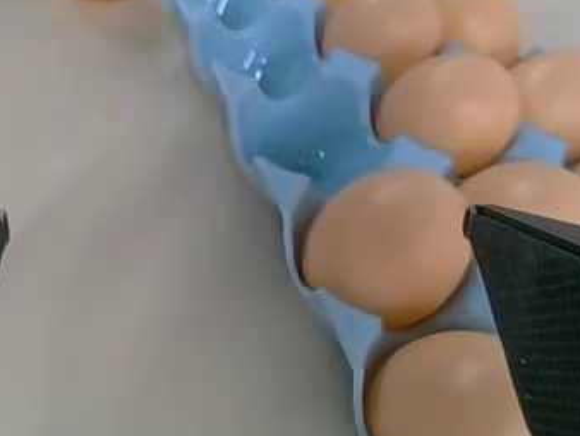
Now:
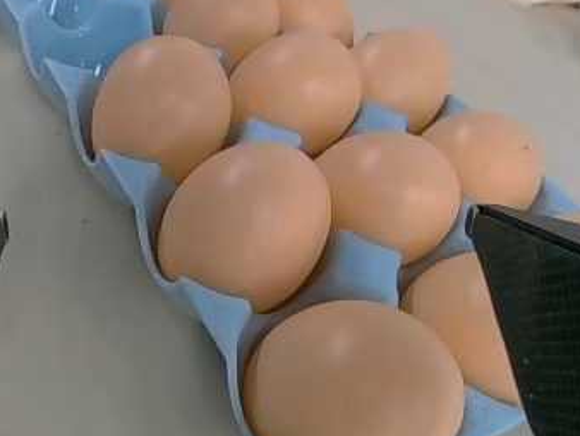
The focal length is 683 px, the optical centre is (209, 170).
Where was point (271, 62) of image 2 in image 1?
[431, 79]
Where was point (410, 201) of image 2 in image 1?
hidden
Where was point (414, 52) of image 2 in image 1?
out of view
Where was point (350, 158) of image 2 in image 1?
[499, 187]
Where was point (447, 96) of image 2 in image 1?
out of view
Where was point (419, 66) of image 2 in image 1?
out of view
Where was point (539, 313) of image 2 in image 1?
on the gripper
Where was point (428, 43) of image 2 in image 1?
out of view
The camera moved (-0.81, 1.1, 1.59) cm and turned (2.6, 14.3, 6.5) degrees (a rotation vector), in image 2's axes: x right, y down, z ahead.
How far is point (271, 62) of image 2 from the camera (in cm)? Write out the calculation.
Same point in image 1: (431, 79)
Lens distortion: small
Corrected for the turn = (431, 79) rotated by (-2.6, -14.3, -6.5) degrees = (244, 100)
Disparity in y = 100 - 62 = 38 px
Pixels from centre = 100 - 170 = -70 px
Depth = (focal length * move down - pixels from centre * move ahead) / disparity = (683 * 1.1 - (-70) * 1.59) / 38 = (751.3 - (-111.3)) / 38 = 862.6 / 38 = 22.7 cm
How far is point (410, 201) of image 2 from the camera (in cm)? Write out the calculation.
Same point in image 1: hidden, so can't triangulate
Depth ≈ 19.2 cm
